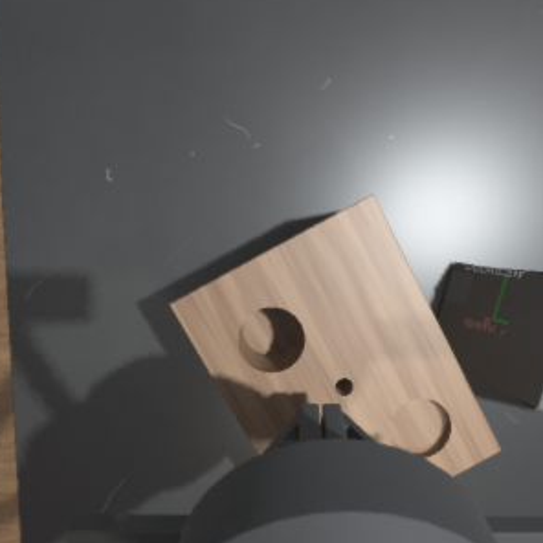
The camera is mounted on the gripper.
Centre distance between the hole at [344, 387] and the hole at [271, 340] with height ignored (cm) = 3.7
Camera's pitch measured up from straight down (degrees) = 3
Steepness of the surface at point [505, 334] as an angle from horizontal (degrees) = 73
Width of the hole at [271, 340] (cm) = 2.8
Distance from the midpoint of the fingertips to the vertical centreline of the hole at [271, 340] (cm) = 3.3
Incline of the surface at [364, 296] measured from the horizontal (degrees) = 0
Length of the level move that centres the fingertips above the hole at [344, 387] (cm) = 1.4
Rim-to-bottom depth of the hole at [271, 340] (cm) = 2.9
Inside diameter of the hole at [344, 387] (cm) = 0.8
